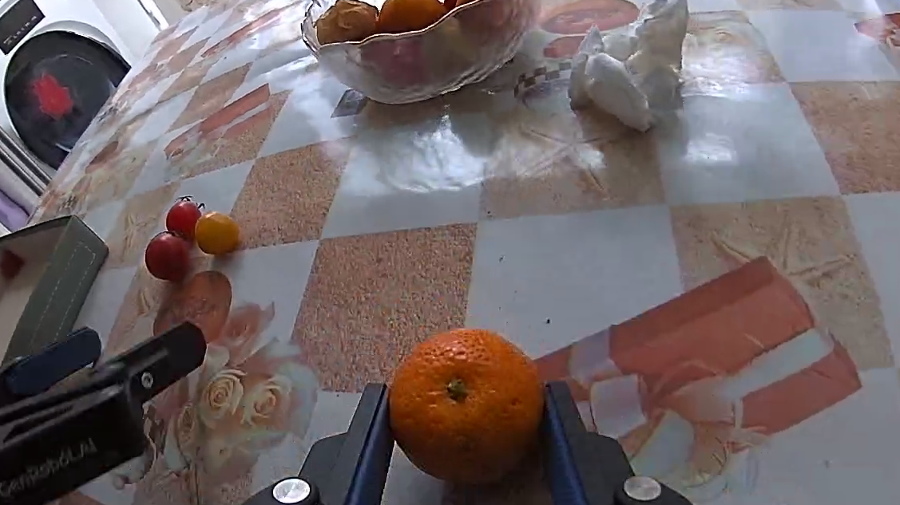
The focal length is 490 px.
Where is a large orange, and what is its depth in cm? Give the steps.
Position in the image: (465, 400)
Edge pixels: (465, 329), (465, 483)
Apparent span = 483 − 329 = 154 px
Real span ≈ 3.5 cm
Distance from the camera = focal length × real span / apparent span = 490 × 3.5 / 154 = 11.1 cm
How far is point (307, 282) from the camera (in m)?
0.18
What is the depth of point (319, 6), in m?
0.23
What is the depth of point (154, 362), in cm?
14.1
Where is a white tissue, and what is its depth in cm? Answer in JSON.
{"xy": [624, 73], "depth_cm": 14.3}
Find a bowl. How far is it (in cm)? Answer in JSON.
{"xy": [477, 37], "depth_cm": 18.2}
